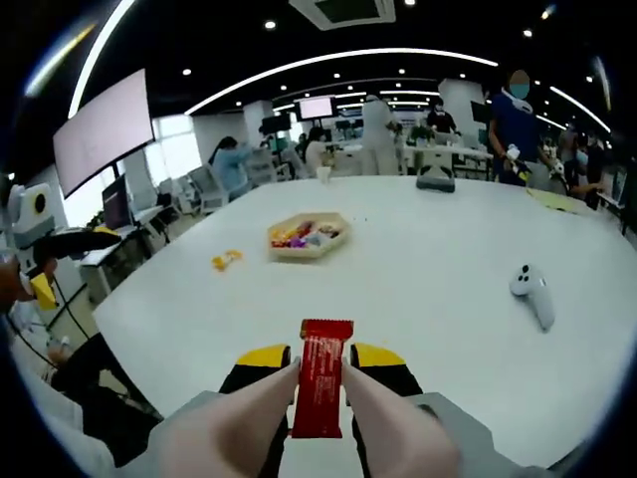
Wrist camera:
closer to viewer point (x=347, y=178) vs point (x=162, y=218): Point (x=347, y=178).
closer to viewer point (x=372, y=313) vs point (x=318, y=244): Point (x=372, y=313).
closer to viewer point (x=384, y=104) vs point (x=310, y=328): Point (x=310, y=328).
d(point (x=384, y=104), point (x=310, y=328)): 252.1 cm.
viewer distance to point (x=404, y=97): 495.6 cm.
